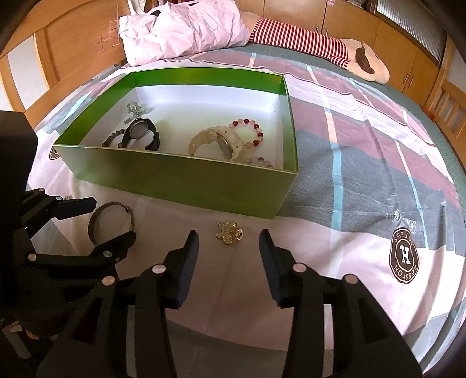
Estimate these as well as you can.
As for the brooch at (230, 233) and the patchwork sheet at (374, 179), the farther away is the patchwork sheet.
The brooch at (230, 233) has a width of 2.3 centimeters.
